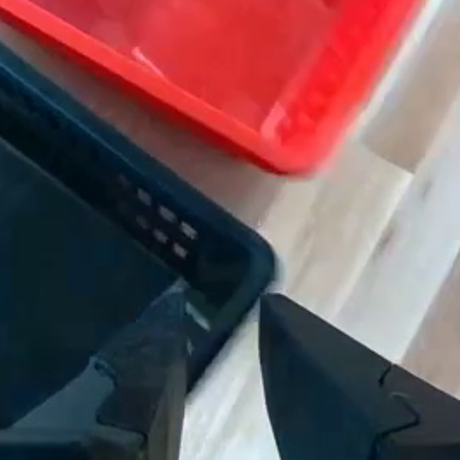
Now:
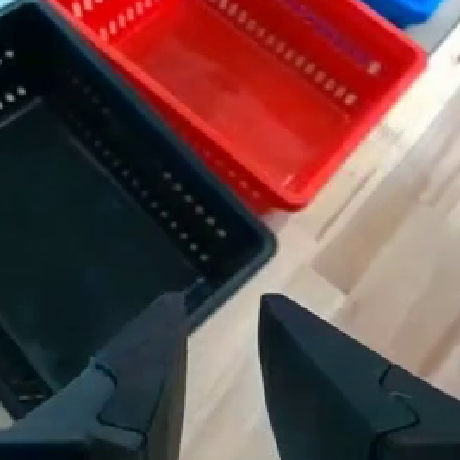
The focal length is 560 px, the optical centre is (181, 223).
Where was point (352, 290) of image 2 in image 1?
[420, 163]
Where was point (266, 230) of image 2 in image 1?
[254, 237]
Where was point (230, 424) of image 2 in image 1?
hidden
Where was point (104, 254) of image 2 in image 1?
[34, 273]
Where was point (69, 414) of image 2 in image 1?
on the gripper
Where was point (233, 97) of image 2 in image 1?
out of view
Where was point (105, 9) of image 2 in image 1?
out of view
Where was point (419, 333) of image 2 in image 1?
out of view
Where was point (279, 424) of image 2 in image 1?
on the gripper
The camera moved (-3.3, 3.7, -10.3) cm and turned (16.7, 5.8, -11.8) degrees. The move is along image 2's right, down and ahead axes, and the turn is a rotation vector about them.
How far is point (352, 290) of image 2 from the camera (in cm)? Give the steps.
In image 1: (420, 163)
Lens distortion: small
Without the rotation = (420, 163) rotated by (-16.7, -5.8, 11.8) degrees = (351, 370)
Parallax in y = 370 − 290 = 80 px
Pixels from centre = 370 − 223 = 147 px
Depth = (focal length × move down − pixels from centre × move ahead) / parallax = (560 × 3.7 − 147 × (-10.3)) / 80 = (2072 − (-1514.1)) / 80 = 3586.1 / 80 = 44.8 cm
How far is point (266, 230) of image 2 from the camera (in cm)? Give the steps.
In image 1: (254, 237)
Lens distortion: small
Without the rotation = (254, 237) rotated by (-16.7, -5.8, 11.8) degrees = (177, 414)
Parallax in y = 414 − 230 = 184 px
Pixels from centre = 414 − 223 = 191 px
Depth = (focal length × move down − pixels from centre × move ahead) / parallax = (560 × 3.7 − 191 × (-10.3)) / 184 = (2072 − (-1967.3)) / 184 = 4039.3 / 184 = 22.0 cm
